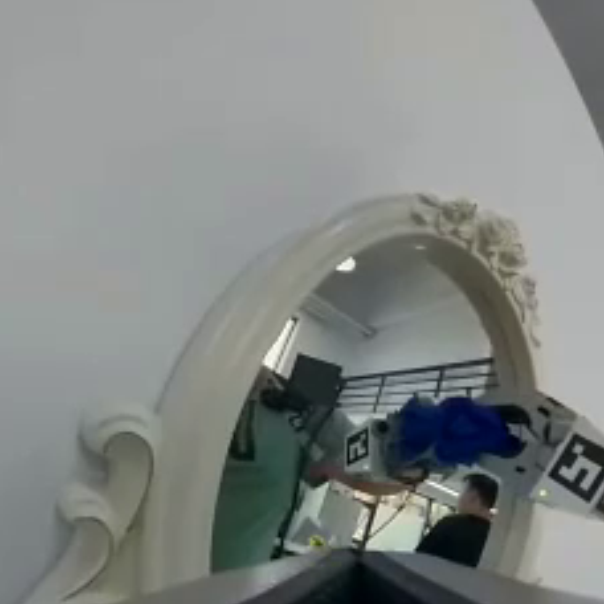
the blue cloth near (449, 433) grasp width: 8cm
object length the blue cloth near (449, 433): 14cm
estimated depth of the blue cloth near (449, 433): 44cm
